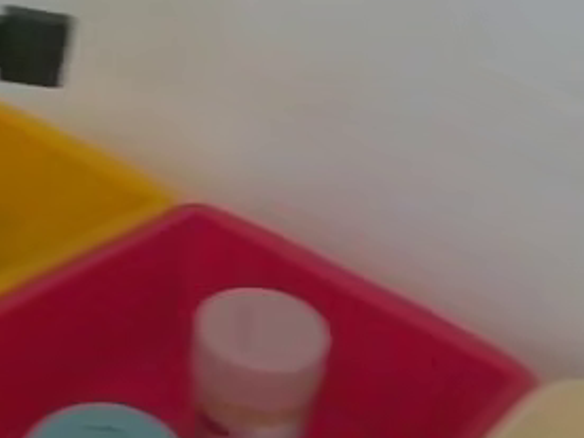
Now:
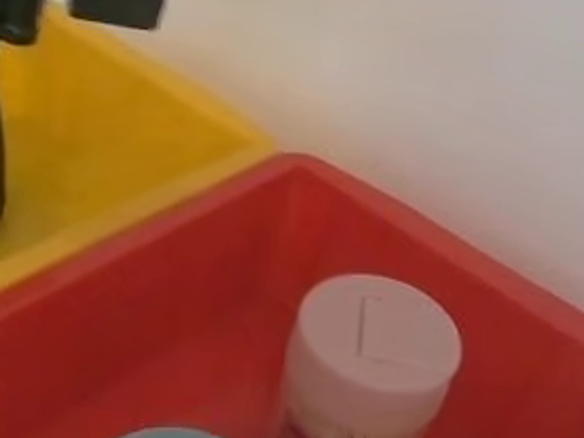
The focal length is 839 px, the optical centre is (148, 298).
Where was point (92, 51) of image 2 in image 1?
[18, 132]
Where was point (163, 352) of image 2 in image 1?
[95, 378]
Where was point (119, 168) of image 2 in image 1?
[49, 231]
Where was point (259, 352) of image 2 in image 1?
[177, 374]
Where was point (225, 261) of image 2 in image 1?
[142, 296]
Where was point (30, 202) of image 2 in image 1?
out of view
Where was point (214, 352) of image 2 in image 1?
[139, 376]
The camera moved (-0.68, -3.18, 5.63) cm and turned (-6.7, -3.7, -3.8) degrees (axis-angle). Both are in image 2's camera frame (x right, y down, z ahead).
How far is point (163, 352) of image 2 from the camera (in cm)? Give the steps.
Same point in image 1: (95, 378)
Lens distortion: small
With the camera's turn undone = (95, 378) rotated by (6.7, 3.7, 3.8) degrees = (147, 278)
Disparity in y = 278 - 352 = -74 px
Pixels from centre = 278 - 298 = -20 px
Depth = (focal length * move down - pixels from centre * move ahead) / disparity = (839 * (-3.18) - (-20) * 5.63) / (-74) = (-2668.02 - (-112.6)) / (-74) = -2555.42 / (-74) = 34.5 cm
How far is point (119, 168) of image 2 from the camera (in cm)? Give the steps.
Same point in image 1: (49, 231)
Lens distortion: small
With the camera's turn undone = (49, 231) rotated by (6.7, 3.7, 3.8) degrees = (110, 127)
Disparity in y = 127 - 168 = -41 px
Pixels from centre = 127 - 298 = -171 px
Depth = (focal length * move down - pixels from centre * move ahead) / disparity = (839 * (-3.18) - (-171) * 5.63) / (-41) = (-2668.02 - (-962.73)) / (-41) = -1705.29 / (-41) = 41.6 cm
